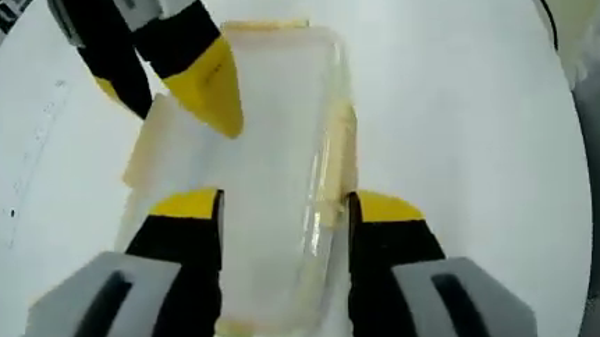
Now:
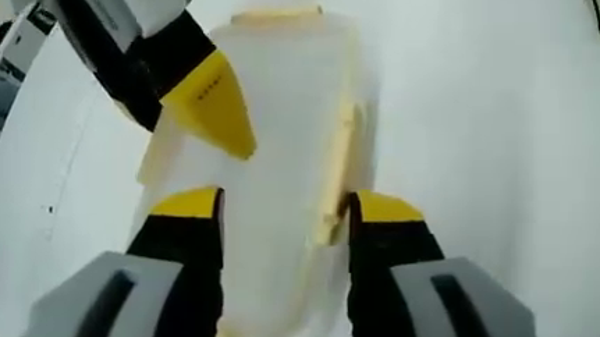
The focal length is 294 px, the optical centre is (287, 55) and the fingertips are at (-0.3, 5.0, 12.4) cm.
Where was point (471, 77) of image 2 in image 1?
[444, 90]
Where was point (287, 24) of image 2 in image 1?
[272, 34]
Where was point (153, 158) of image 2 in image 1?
[142, 156]
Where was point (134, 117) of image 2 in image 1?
[127, 106]
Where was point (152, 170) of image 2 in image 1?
[140, 170]
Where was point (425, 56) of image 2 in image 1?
[402, 70]
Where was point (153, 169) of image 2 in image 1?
[142, 169]
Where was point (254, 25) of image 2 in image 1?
[239, 33]
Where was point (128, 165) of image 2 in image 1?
[102, 169]
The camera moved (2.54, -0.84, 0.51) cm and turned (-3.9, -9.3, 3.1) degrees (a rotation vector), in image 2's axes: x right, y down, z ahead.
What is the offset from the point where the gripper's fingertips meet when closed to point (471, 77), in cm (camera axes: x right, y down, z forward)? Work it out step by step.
Match in image 1: (444, 90)
Lens distortion: too large to triangulate
Estimated depth ~ 17.3 cm
Right of the camera ~ 12.6 cm
Down from the camera ~ 1.5 cm
Offset = (right, down, depth) - fingertips = (12.6, 1.5, 17.3) - (-0.3, 5.0, 12.4) = (12.9, -3.5, 4.9) cm
Between the fingers? no
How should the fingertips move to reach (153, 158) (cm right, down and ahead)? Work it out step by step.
Match in image 1: (142, 156)
Lens distortion: noticeable, but triangulation still works here
With the camera's turn undone = (142, 156) rotated by (3.9, 9.3, -3.1) degrees = (204, 135)
Parallax in x = 204 - 153 = 51 px
Pixels from centre = 204 - 287 = -83 px
Depth = (focal length * move right - pixels from centre * move ahead) / parallax = (294 * 2.54 - (-83) * 0.51) / 51 = (746.76 - (-42.33)) / 51 = 789.09 / 51 = 15.5 cm
Right of the camera ~ -8.0 cm
Down from the camera ~ 6.1 cm
Offset = (right, down, depth) - fingertips = (-8.0, 6.1, 15.5) - (-0.3, 5.0, 12.4) = (-7.7, 1.1, 3.1) cm
Between the fingers? no
